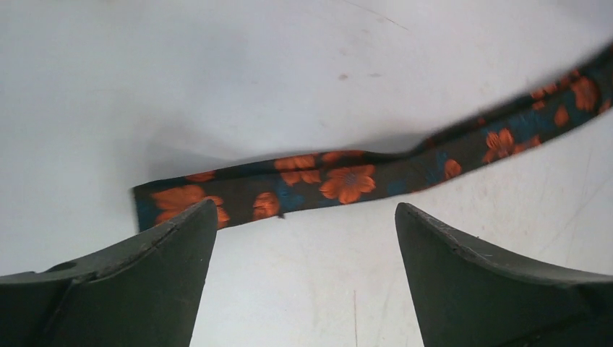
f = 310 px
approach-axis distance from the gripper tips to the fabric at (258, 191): 2 inches.
